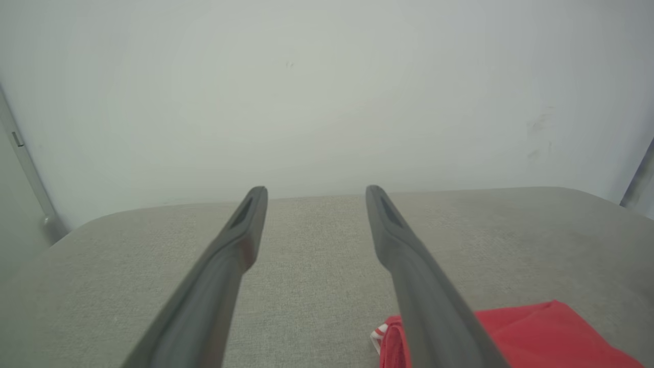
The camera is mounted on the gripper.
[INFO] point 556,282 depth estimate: 11.5 in
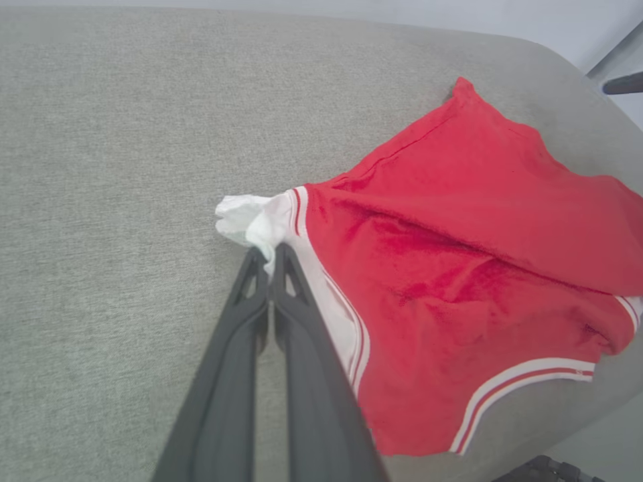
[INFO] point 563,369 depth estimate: 10.1 in
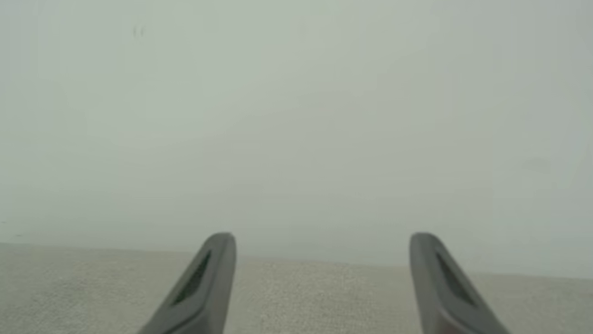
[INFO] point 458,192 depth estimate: 24.1 in
